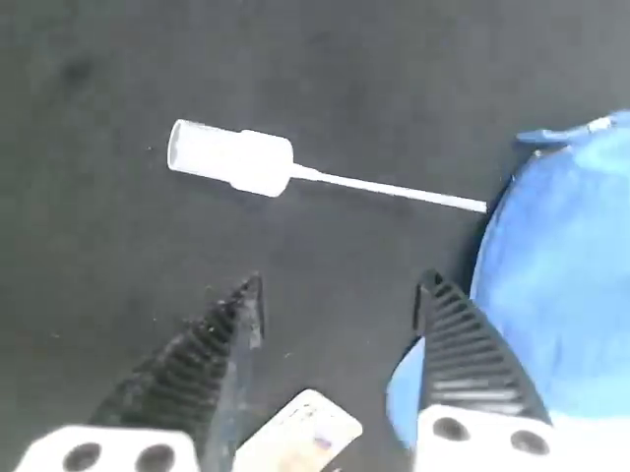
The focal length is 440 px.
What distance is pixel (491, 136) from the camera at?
About 26 cm
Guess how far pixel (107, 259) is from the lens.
About 19 cm
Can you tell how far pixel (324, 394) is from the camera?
About 28 cm
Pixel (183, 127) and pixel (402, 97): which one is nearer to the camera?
Pixel (183, 127)
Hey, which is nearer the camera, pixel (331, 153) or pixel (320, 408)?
Pixel (331, 153)
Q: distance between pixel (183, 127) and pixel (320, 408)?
About 19 cm
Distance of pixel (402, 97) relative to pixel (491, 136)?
About 7 cm
